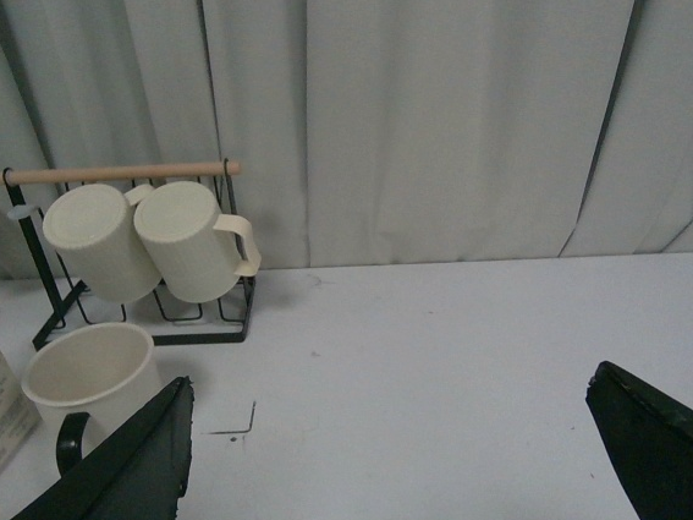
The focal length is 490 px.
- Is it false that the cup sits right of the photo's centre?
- yes
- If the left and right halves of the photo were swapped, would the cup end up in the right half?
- yes
